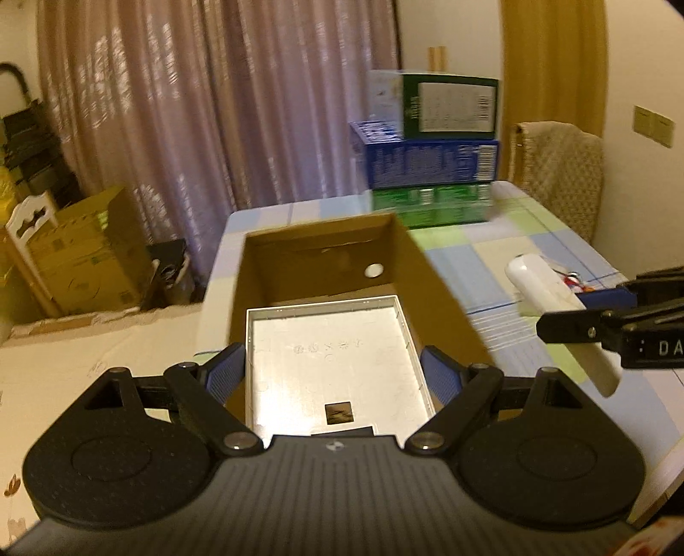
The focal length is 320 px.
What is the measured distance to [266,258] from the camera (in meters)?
0.451

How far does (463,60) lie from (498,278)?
30.14 inches

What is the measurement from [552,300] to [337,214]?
0.598 meters

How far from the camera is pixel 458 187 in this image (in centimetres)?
59.6

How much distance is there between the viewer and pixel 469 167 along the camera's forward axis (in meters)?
0.571

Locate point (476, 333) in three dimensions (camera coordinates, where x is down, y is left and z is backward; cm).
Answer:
(5.3, -12.0, -25.1)

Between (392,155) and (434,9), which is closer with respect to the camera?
(392,155)

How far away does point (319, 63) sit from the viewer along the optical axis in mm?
1254

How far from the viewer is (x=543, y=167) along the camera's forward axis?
75.1 cm

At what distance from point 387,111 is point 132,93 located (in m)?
1.329

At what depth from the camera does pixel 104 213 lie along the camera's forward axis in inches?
32.56

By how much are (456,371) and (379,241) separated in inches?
14.37

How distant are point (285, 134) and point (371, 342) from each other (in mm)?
1510

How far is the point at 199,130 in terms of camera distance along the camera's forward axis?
4.423 feet

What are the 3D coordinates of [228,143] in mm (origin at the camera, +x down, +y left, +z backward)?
(-603, 503, -1360)

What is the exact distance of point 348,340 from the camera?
0.527 ft

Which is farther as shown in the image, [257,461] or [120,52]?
[120,52]

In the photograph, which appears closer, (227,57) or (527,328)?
(527,328)

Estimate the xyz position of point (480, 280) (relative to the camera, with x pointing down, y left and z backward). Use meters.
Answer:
(0.015, -0.246, -0.504)

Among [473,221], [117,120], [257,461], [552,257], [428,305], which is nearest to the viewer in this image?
[257,461]

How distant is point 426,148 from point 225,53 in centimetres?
110.8

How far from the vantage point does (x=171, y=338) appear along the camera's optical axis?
81.3 centimetres

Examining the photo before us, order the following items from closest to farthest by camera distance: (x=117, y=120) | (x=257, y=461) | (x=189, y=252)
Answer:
(x=257, y=461)
(x=117, y=120)
(x=189, y=252)
